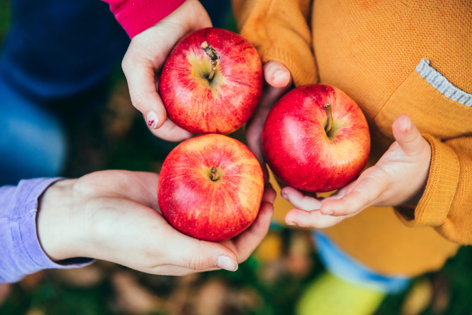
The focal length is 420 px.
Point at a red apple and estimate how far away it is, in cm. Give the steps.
Pixel: (316, 139)
Endpoints: (281, 98), (350, 180)
Size in pixels = √((350 − 281)² + (180 − 98)²) = 107 px
Real size ≈ 7.4 cm
Depth = focal length × real size ÷ size in pixels = 420 × 7.4 ÷ 107 = 29.0 cm
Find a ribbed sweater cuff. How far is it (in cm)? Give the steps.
Pixel: (435, 187)
Endpoints: (423, 225), (449, 146)
Size in pixels = √((449 − 423)² + (225 − 146)²) = 83 px
Real size ≈ 5.4 cm
Depth = focal length × real size ÷ size in pixels = 420 × 5.4 ÷ 83 = 27.3 cm
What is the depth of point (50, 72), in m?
0.413
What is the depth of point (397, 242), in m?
0.368
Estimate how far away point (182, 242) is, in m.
0.267
